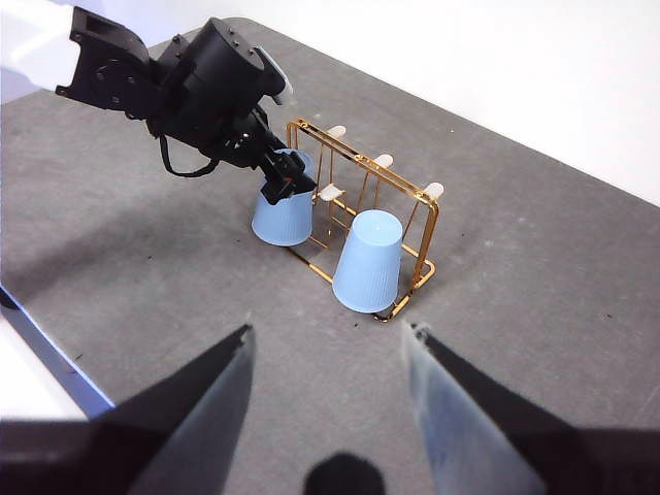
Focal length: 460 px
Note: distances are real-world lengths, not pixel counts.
Please compute the straight-line distance between point (x=497, y=88) and point (x=104, y=451). Round it.
90 cm

From where this photo was taken, how far away is point (x=602, y=18)? Round it.
68 cm

Depth reading at point (x=119, y=47)? Round it.
37 cm

Are the camera and point (x=464, y=258) more than 30 cm apart? (yes/no)
yes

